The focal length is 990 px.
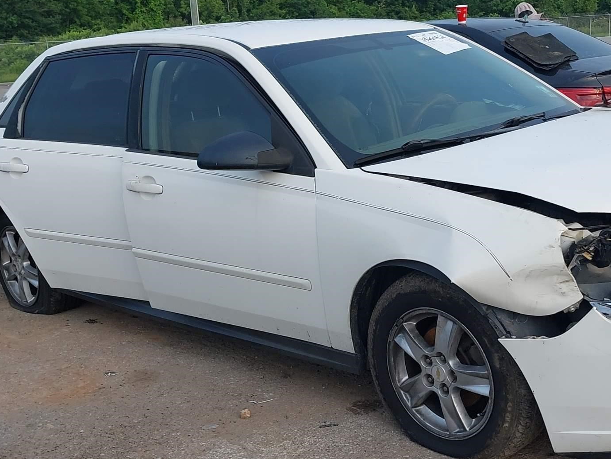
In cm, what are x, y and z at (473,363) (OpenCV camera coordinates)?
(63, 50, 367)

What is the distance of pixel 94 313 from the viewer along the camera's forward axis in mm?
6343

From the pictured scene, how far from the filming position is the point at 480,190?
3639 mm

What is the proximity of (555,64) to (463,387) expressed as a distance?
17.1ft

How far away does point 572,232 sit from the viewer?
11.0 ft

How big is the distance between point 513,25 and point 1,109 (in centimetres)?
482

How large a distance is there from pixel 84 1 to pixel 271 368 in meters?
56.2

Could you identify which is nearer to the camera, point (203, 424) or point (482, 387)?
point (482, 387)

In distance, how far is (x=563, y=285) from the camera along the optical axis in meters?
3.28

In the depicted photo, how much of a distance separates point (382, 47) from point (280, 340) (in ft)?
5.09

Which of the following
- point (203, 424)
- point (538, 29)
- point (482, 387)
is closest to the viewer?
point (482, 387)

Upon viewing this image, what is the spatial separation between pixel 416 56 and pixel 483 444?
84.2 inches

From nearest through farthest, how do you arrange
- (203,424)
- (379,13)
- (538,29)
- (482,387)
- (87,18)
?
(482,387)
(203,424)
(538,29)
(87,18)
(379,13)

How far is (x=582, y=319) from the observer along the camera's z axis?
10.6 feet

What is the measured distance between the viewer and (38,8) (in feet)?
201

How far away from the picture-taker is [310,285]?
4.20 metres

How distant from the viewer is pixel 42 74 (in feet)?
19.9

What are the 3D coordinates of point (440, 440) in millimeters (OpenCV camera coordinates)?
(522, 813, 3813)

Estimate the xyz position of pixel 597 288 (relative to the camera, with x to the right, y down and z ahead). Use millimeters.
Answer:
(1009, 203, 3374)

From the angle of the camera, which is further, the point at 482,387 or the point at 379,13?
the point at 379,13

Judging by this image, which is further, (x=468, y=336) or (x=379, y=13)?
(x=379, y=13)

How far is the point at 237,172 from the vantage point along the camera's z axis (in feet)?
14.6

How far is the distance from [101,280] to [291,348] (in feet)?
4.89
